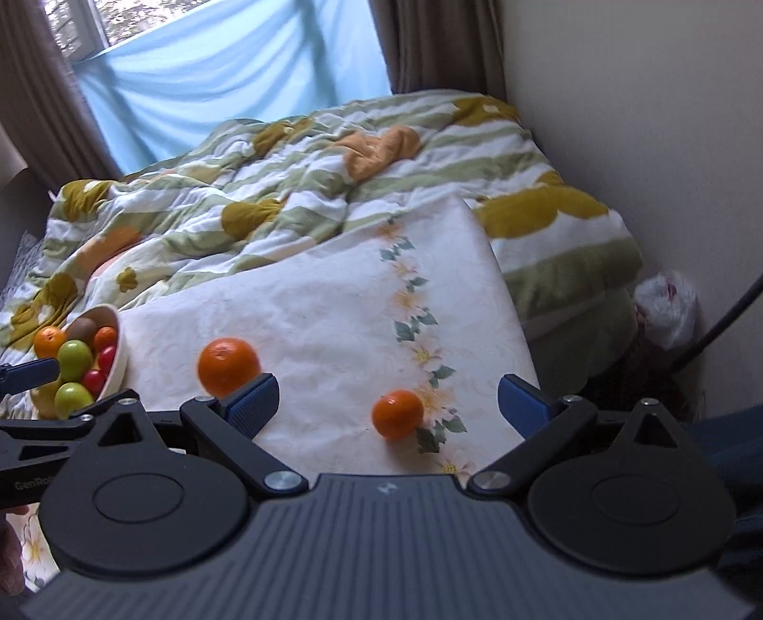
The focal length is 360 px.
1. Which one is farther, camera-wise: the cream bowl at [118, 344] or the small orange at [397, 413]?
I think the cream bowl.
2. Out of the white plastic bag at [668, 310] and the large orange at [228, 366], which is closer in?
That's the large orange.
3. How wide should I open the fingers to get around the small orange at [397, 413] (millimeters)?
Around 38 mm, I'd say.
